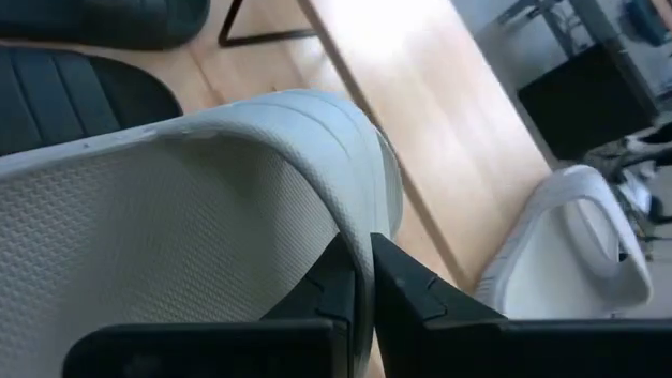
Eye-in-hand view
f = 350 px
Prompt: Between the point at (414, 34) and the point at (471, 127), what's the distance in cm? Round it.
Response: 10 cm

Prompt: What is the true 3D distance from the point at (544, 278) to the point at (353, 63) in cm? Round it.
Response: 22 cm

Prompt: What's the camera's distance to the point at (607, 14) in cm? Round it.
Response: 226 cm

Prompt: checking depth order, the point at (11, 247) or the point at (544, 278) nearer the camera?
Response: The point at (11, 247)

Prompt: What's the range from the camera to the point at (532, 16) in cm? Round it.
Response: 292 cm

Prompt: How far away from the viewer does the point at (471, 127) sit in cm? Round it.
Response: 32 cm

